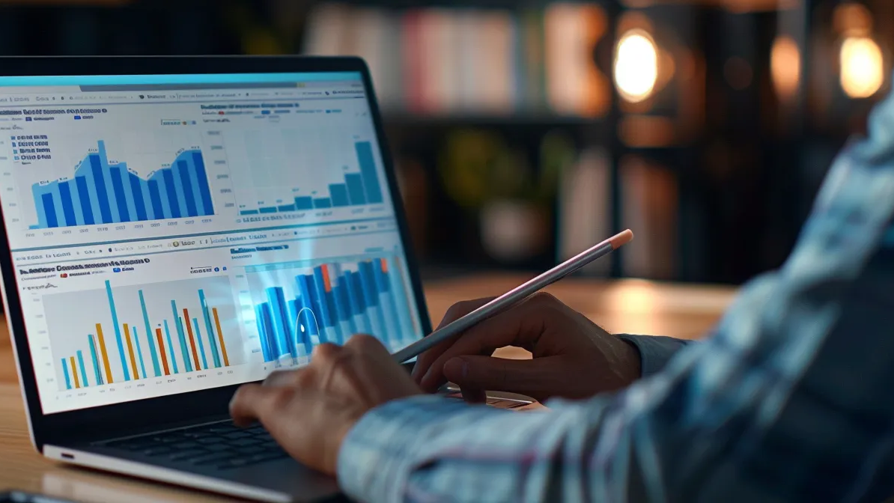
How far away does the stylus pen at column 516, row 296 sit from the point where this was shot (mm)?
1096 mm.
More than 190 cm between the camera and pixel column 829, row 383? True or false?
False.
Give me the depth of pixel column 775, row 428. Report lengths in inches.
31.6 in.
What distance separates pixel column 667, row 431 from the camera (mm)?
815 mm.
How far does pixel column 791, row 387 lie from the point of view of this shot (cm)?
79.9 cm.
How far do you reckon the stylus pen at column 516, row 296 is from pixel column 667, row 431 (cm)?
28.9 cm.
